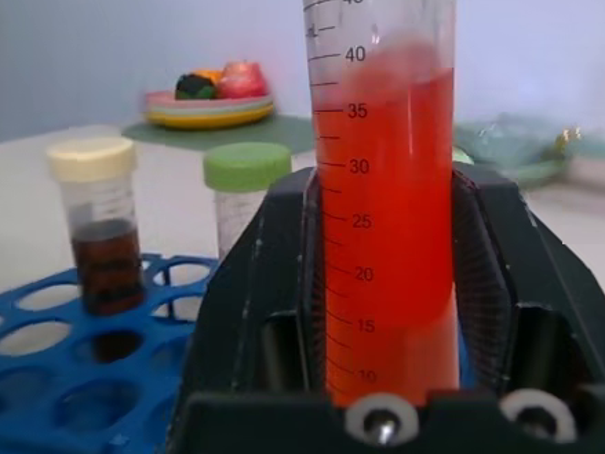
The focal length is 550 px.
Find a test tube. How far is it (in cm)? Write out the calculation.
Location: (91, 170)
Endpoints: (69, 233), (136, 217)
Size in the image = √((136 - 69)² + (233 - 217)²) = 69 px
Actual size ≈ 2.7 cm
Distance = focal length · actual size / size in the image = 550 · 2.7 / 69 = 21.5 cm
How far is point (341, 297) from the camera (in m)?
0.101
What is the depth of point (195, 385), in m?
0.065
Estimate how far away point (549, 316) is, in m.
0.065
